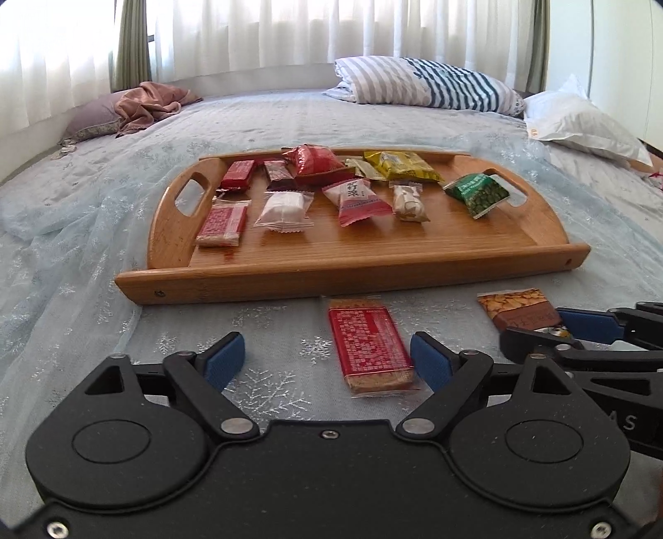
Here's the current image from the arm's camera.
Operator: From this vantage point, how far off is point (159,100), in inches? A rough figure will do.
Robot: ~40 inches
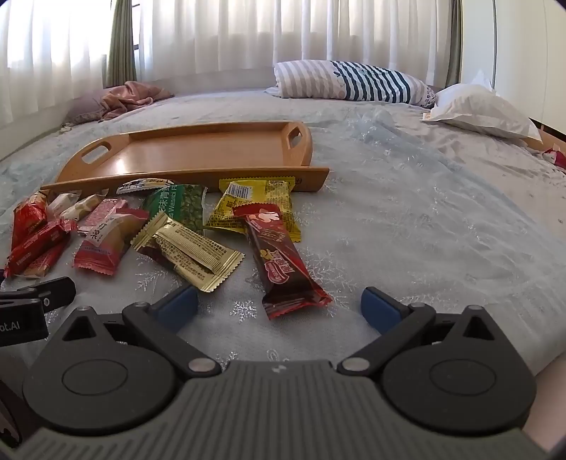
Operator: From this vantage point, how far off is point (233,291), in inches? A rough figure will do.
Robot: ~6 inches
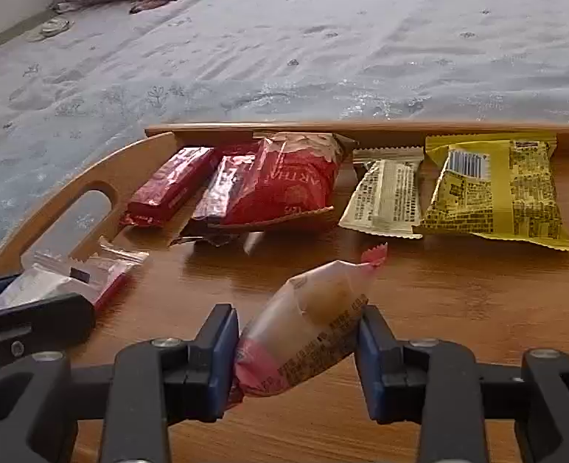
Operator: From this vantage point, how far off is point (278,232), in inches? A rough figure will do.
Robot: ~12 inches
